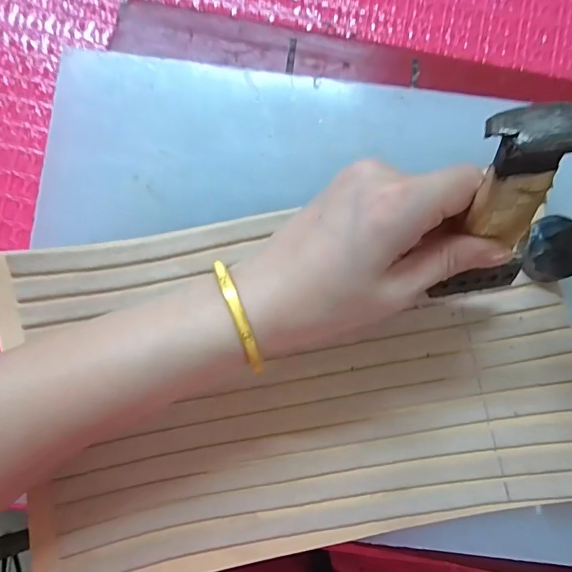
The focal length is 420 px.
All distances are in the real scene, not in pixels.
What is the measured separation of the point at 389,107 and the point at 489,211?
11.7 cm

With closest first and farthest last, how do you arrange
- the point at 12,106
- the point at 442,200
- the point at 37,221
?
the point at 442,200, the point at 37,221, the point at 12,106

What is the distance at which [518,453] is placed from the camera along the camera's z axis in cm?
22.0

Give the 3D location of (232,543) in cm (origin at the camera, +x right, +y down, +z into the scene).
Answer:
(-2.9, 14.2, 22.3)

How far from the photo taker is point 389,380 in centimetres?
23.4

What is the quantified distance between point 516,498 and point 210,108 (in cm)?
27.7

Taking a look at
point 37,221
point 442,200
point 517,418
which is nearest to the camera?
point 442,200

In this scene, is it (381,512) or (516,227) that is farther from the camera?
(381,512)

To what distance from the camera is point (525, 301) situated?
9.21 inches

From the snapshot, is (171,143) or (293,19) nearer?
(171,143)

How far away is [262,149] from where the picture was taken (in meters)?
0.25

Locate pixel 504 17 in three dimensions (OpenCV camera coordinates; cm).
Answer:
(15.3, -18.7, 30.2)

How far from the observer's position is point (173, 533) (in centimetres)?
22.4

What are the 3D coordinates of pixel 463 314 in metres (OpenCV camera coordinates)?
(0.101, 0.017, 0.234)

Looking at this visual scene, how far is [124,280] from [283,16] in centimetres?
21.5

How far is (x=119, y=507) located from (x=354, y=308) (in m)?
0.17

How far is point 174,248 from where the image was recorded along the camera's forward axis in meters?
0.24

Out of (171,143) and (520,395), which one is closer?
(520,395)

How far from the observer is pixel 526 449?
0.719ft

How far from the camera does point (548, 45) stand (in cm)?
29.9

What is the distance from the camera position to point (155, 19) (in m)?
0.28

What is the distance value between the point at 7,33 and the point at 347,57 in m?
0.23

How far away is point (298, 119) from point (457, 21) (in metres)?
0.15
